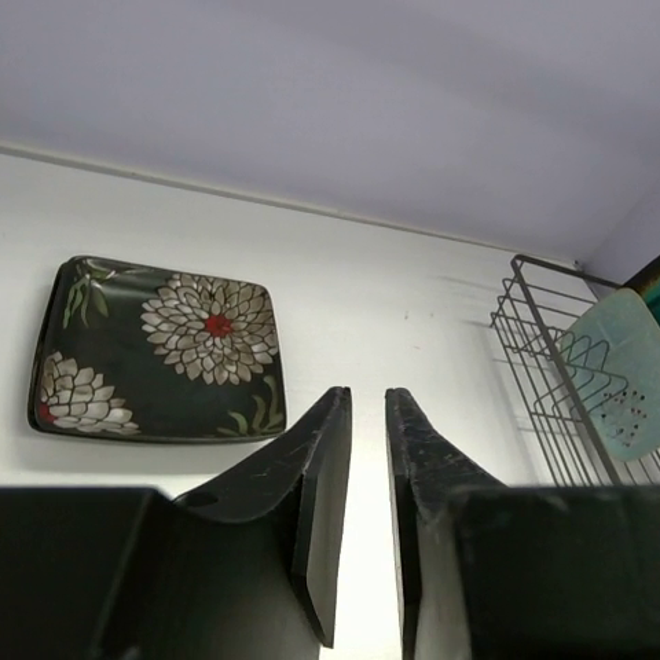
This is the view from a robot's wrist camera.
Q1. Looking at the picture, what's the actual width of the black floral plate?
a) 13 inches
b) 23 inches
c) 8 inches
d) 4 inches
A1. c)

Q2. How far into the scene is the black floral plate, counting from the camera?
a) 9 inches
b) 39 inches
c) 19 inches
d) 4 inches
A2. c)

